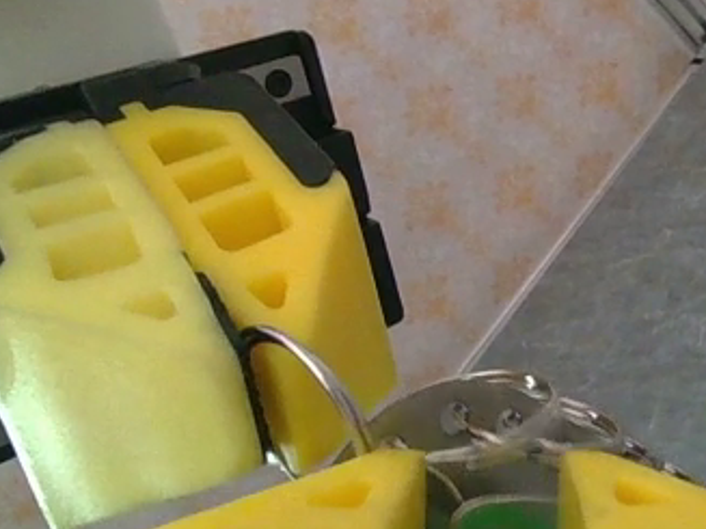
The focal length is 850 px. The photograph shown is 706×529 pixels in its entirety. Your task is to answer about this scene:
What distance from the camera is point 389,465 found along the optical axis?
0.09 metres

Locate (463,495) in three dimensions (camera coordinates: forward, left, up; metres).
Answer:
(0.101, -0.013, -0.027)

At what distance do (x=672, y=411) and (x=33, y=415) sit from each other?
1.630 feet

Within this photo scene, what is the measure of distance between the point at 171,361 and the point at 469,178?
744mm

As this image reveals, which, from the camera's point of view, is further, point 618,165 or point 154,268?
point 618,165

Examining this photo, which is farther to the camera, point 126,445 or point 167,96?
point 167,96

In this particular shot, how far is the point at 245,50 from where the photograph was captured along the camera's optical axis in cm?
17.8

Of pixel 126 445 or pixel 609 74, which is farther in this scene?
pixel 609 74

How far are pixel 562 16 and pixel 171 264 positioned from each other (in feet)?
2.52

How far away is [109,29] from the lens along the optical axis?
0.16 metres

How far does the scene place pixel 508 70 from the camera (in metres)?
0.81

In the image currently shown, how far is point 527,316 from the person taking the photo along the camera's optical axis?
0.75 meters

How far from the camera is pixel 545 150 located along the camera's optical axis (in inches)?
32.81

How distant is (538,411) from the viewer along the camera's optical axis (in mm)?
108

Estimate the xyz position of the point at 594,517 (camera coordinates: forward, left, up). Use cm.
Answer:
(7.5, -2.1, -2.2)

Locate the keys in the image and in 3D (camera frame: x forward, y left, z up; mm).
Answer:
(484, 422), at (108, -17, -20)

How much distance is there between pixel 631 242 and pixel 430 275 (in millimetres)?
222

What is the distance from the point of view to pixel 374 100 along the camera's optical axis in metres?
0.79
